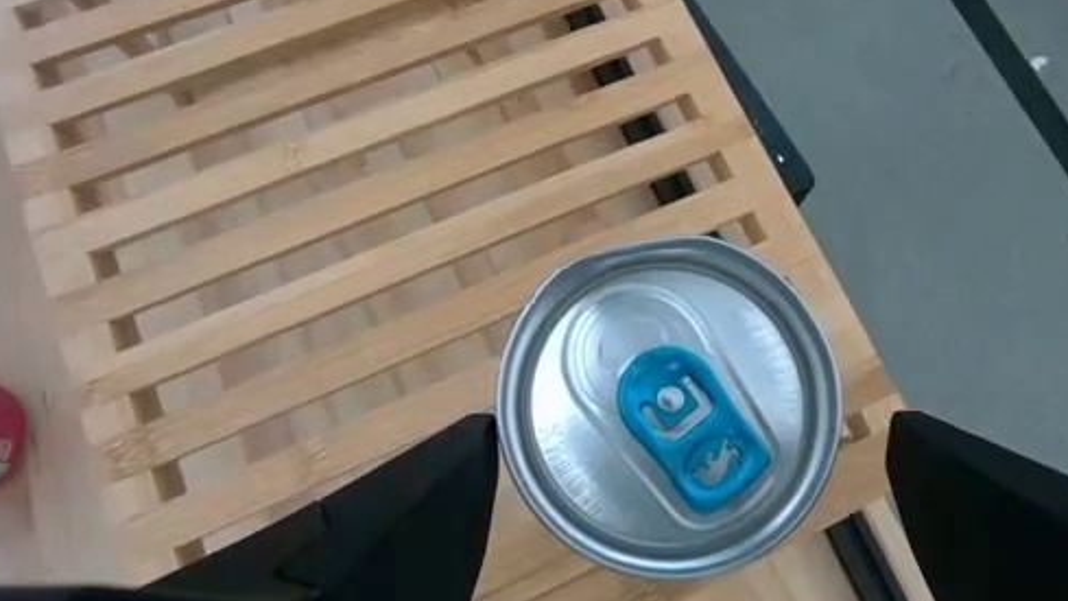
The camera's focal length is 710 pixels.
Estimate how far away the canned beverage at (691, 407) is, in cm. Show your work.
True span ≈ 5.1 cm
Edges: (501, 439), (837, 383)
Span in pixels = √((837 - 501)² + (439 - 383)²) = 341 px
Depth = focal length · true span / span in pixels = 710 · 5.1 / 341 = 10.6 cm
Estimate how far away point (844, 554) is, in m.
0.382
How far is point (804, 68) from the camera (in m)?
1.483
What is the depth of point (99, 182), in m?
0.257
